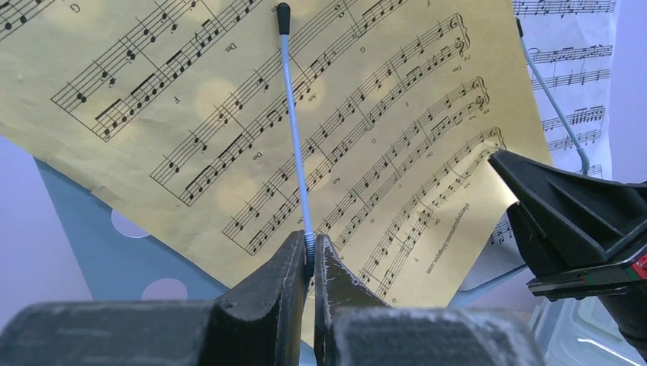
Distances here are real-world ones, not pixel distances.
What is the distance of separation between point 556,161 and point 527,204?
0.11 meters

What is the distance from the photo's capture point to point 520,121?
0.23 metres

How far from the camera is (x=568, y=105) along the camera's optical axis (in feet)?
0.90

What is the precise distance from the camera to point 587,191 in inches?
7.79

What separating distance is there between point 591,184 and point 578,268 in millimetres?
52

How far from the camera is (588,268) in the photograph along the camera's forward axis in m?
0.18

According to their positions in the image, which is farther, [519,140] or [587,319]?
[587,319]

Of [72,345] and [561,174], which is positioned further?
[561,174]

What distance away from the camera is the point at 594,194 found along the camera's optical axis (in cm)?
19.7

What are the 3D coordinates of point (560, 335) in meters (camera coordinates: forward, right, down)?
(0.498, 0.357, 0.231)

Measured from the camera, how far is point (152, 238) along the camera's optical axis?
0.20 meters

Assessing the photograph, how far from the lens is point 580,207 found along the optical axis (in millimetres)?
191

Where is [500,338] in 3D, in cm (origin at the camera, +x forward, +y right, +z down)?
(3.2, 1.7, 1.5)

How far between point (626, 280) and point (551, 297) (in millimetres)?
49

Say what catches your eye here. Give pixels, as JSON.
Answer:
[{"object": "music stand", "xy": [76, 229]}, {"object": "yellow sheet", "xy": [175, 99]}, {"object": "retaining wire", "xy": [294, 137]}]

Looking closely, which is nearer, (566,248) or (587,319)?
(566,248)

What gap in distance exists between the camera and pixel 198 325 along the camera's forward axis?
0.108ft

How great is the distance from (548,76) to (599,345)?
0.45 meters
